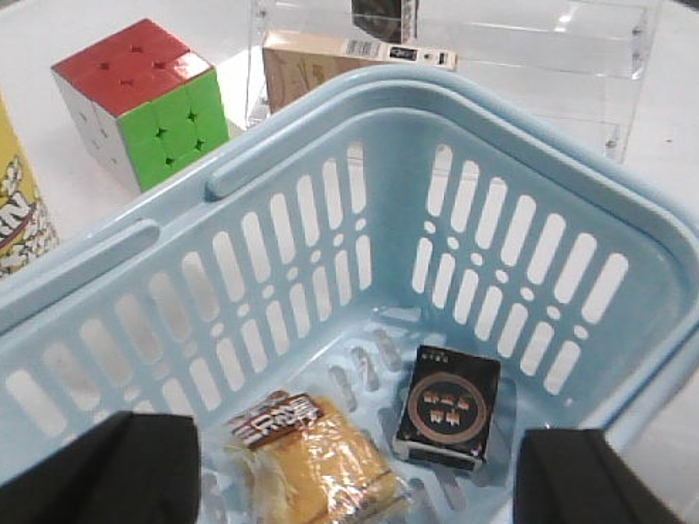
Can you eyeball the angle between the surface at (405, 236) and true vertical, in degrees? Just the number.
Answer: 4
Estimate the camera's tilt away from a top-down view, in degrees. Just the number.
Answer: 38
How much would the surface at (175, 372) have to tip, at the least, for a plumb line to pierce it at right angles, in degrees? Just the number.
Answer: 89
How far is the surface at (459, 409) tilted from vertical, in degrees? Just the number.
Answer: 89
